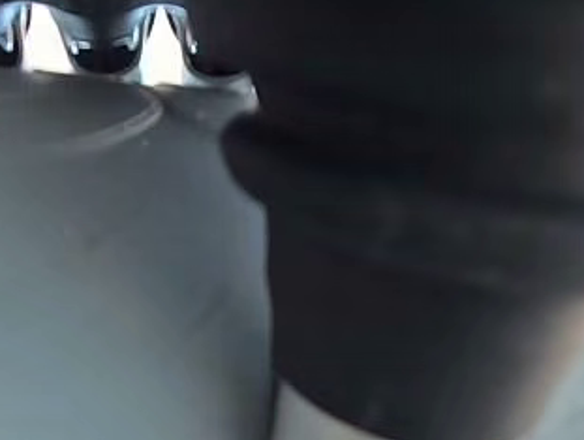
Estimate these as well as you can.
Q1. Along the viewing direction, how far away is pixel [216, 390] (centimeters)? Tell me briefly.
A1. The estimated depth of pixel [216, 390] from the camera is 8.1 cm.

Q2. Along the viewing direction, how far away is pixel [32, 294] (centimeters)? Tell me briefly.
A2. The estimated depth of pixel [32, 294] from the camera is 7.6 cm.

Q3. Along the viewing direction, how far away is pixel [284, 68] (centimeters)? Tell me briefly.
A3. The estimated depth of pixel [284, 68] from the camera is 5.3 cm.

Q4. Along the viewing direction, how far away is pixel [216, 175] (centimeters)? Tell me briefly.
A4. The estimated depth of pixel [216, 175] from the camera is 8.8 cm.

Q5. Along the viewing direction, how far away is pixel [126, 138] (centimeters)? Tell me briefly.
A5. The estimated depth of pixel [126, 138] from the camera is 8.9 cm.

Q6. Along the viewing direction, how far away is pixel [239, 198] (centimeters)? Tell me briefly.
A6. The estimated depth of pixel [239, 198] from the camera is 8.6 cm.

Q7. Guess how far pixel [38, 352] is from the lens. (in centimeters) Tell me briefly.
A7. The estimated depth of pixel [38, 352] from the camera is 7.5 cm.

